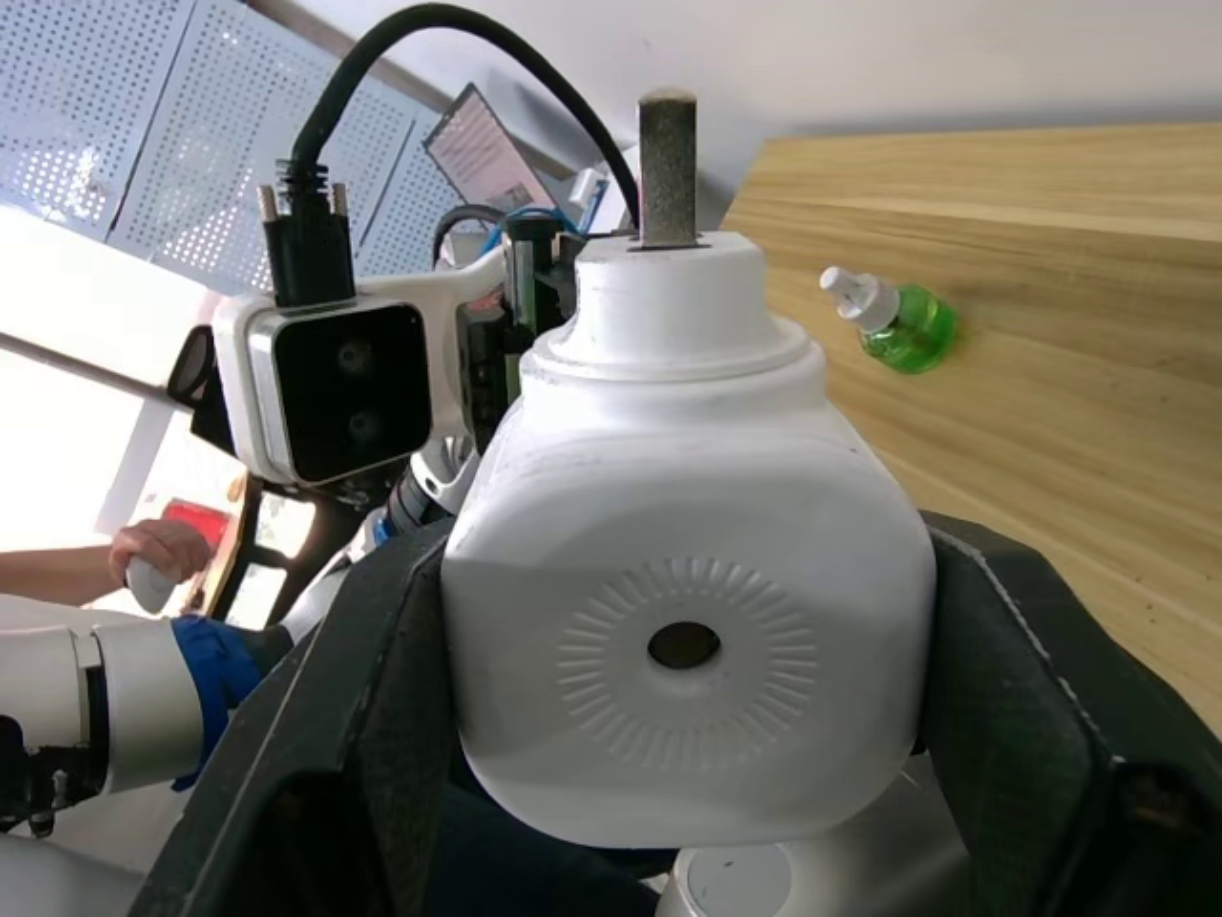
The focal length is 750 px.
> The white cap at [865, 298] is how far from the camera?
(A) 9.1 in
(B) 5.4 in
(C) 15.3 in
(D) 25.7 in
(C) 15.3 in
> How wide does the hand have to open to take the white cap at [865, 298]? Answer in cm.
2.5 cm
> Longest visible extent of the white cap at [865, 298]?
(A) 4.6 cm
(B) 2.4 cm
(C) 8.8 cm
(A) 4.6 cm
